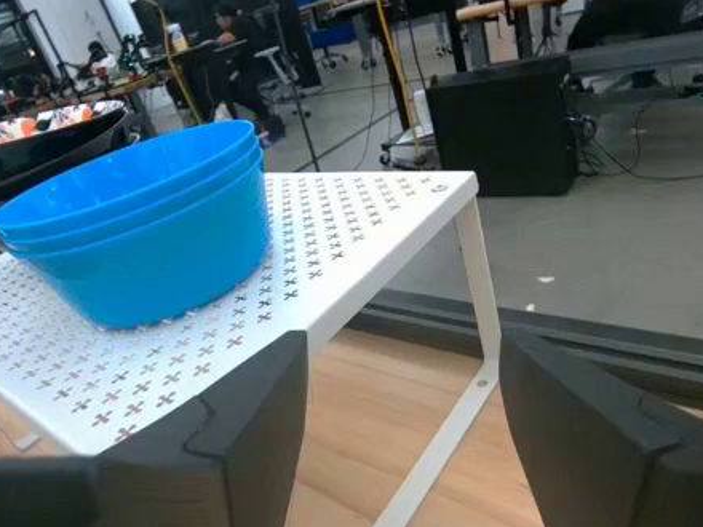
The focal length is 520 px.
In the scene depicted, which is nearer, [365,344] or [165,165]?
[165,165]

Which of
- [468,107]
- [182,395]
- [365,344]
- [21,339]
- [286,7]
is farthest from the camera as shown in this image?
[286,7]

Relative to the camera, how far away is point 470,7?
2604mm

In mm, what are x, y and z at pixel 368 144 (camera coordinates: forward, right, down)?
(4002, 132, -919)

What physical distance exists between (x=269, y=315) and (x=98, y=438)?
0.240ft

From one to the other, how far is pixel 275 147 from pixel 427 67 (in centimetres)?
161.0

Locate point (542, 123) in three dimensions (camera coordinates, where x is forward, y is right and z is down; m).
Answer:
(2.407, 0.896, -0.655)

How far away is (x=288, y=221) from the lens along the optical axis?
0.29 metres

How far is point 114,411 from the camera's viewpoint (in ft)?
0.60

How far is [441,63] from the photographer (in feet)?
15.71

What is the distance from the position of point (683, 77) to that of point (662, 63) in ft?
1.66

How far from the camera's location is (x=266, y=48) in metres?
4.54

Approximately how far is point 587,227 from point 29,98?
5.22 m

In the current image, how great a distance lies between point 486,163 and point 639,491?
2.72m

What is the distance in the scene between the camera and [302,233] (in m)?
0.27

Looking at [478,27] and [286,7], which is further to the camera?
[286,7]

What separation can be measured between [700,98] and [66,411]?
9.542 ft

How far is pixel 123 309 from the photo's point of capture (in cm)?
22.0

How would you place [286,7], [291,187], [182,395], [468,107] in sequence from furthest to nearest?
1. [286,7]
2. [468,107]
3. [291,187]
4. [182,395]

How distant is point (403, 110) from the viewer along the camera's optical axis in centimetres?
352.0

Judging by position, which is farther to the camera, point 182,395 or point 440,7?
point 440,7

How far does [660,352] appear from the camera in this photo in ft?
1.01

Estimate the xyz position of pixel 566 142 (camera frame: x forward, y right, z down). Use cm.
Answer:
(245.2, 102.8, -57.7)
